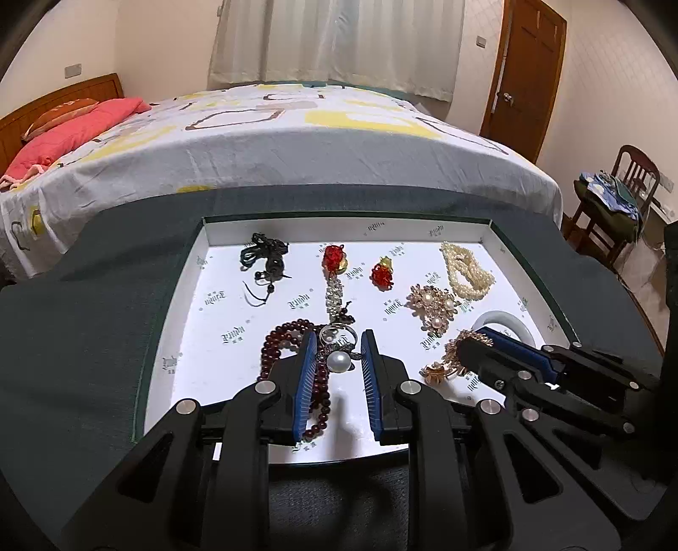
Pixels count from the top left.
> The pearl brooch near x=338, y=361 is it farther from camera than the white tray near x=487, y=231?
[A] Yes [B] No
B
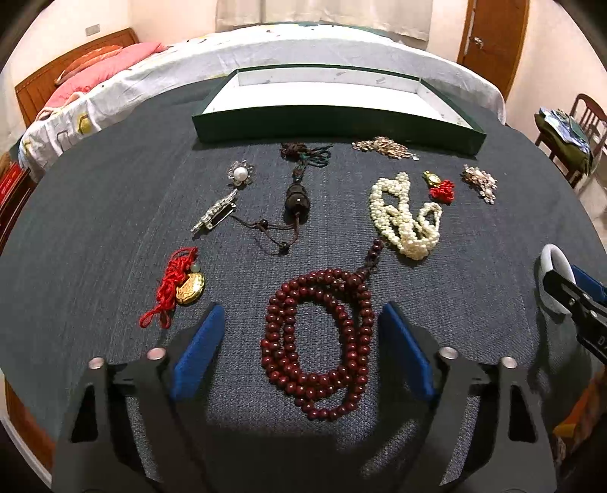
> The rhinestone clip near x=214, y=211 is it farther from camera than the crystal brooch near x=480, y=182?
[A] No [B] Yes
A
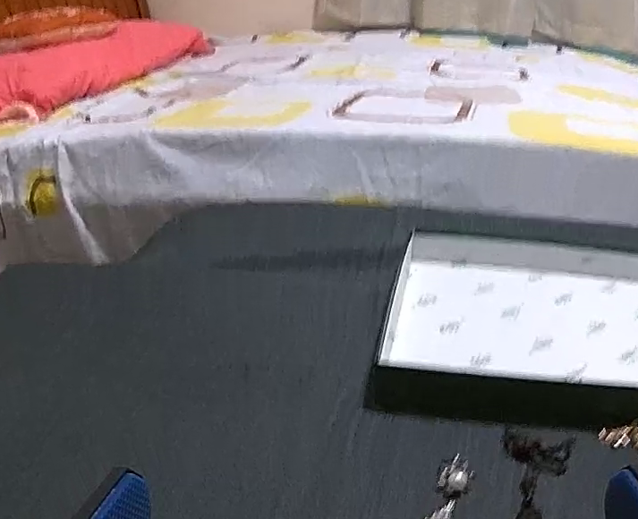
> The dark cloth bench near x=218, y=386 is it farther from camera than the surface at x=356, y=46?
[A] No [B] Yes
A
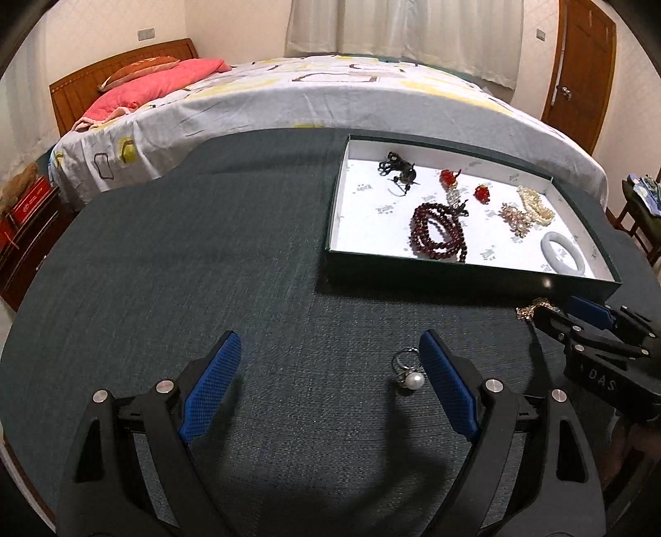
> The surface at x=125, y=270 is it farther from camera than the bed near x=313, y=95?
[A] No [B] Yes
A
